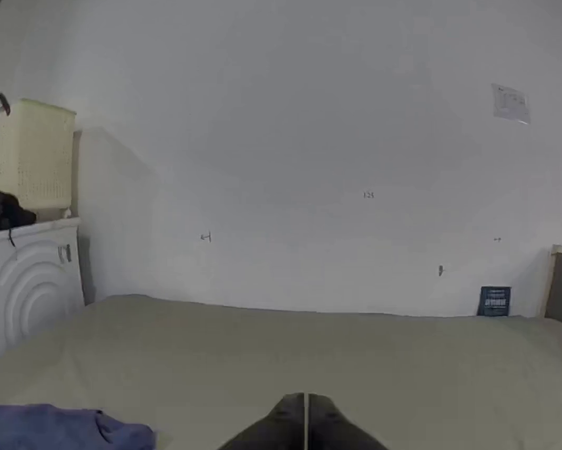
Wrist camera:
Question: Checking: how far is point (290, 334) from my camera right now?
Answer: The camera is 0.891 meters from point (290, 334).

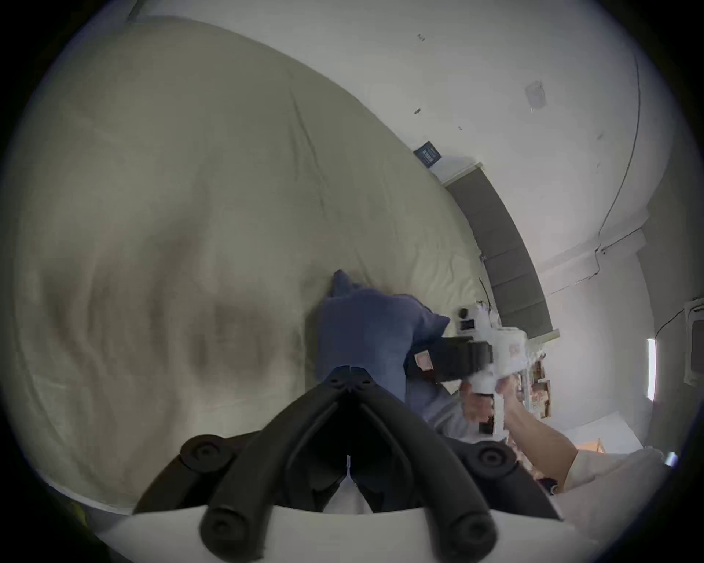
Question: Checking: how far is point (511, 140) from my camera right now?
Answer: The camera is 0.930 meters from point (511, 140).

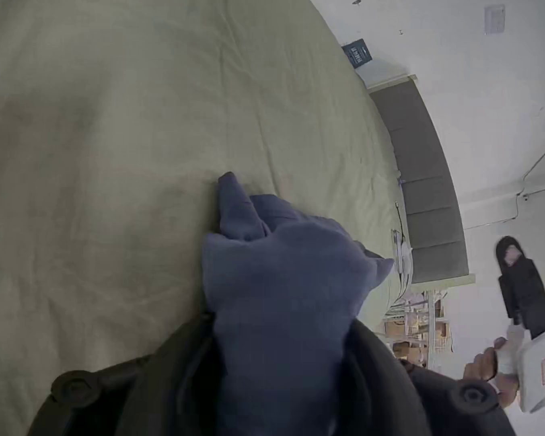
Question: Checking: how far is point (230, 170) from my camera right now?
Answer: The camera is 0.127 meters from point (230, 170).

